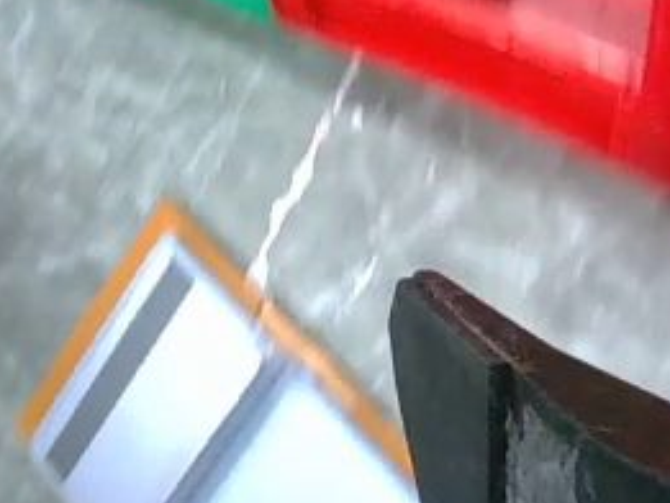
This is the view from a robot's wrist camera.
Input: Could you figure out which of the spot at pixel (78, 75) and the spot at pixel (293, 311) is farther away?
Output: the spot at pixel (78, 75)
Input: What's the depth of the spot at pixel (399, 175) in this frame? Round it.
Output: around 30 cm
Input: Camera distance of the spot at pixel (388, 175)? Round it.
Output: around 30 cm
Input: Say the depth of the spot at pixel (322, 363). Round it.
Output: around 30 cm
Input: Roughly how far is the spot at pixel (173, 88) from the spot at pixel (347, 473) in the actual scene? Round it.
Output: around 14 cm
Input: the depth at the spot at pixel (347, 473)? Round it.
Output: around 28 cm
